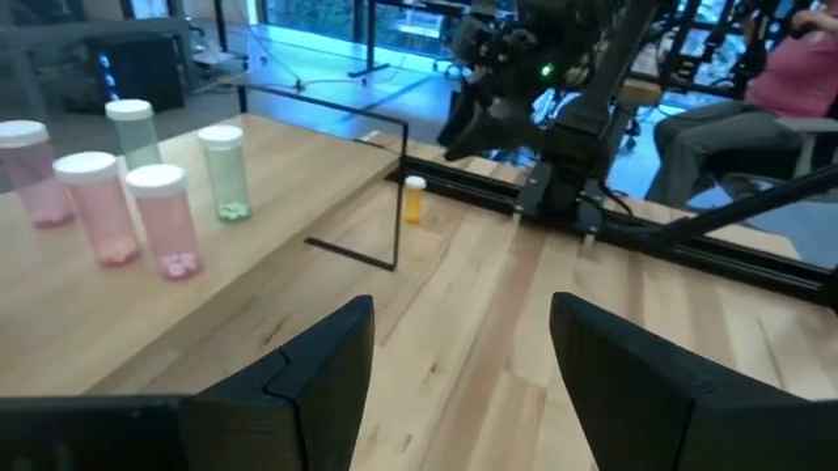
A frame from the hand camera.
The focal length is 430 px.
If the hand keeps moving straight where it points, how far until the fingertips are level with the pink medicine bottle near (28, 156)? Use m. A rough figure will do. Format: JSON
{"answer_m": 0.15}
By how much, and which way, is the pink medicine bottle near (28, 156) off to the side of the gripper? Use m. A rough figure will do. Format: JSON Count right as positive.
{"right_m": -0.24}
Between the pale green medicine bottle near (223, 138) and the white cap near (155, 181), which sits closer to the tool tip? Format: JSON
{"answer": "white cap"}
